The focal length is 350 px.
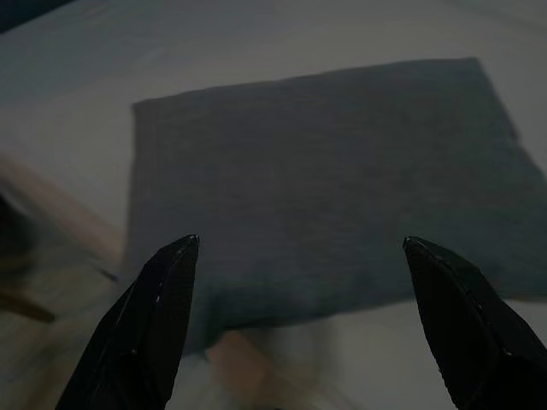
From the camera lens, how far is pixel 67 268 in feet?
2.71

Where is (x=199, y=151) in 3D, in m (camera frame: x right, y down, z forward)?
(-0.073, -0.048, 0.336)

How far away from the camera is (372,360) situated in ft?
0.82

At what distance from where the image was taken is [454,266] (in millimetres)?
88

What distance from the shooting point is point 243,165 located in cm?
31.1

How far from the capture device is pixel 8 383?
762 millimetres

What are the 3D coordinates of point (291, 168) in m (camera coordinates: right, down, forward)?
(0.015, -0.028, 0.299)

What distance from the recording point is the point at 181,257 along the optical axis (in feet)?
0.32

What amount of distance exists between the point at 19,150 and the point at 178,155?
0.27 meters

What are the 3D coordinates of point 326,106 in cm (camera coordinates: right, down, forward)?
(5.1, -9.2, 33.7)

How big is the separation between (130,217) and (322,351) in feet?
0.71

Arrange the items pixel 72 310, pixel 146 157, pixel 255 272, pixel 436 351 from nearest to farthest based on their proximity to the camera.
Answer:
pixel 436 351, pixel 255 272, pixel 146 157, pixel 72 310

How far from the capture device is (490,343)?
70 millimetres

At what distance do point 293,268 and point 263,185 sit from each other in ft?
0.25

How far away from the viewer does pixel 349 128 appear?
31.7 cm

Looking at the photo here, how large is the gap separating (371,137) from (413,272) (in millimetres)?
222

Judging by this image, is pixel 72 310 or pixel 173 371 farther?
pixel 72 310

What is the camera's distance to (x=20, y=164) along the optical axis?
0.45 meters

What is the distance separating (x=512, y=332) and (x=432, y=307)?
0.081 ft

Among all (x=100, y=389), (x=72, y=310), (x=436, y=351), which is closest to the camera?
(x=100, y=389)

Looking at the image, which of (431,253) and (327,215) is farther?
(327,215)

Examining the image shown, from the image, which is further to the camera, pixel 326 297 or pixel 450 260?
pixel 326 297

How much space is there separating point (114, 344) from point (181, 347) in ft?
0.08
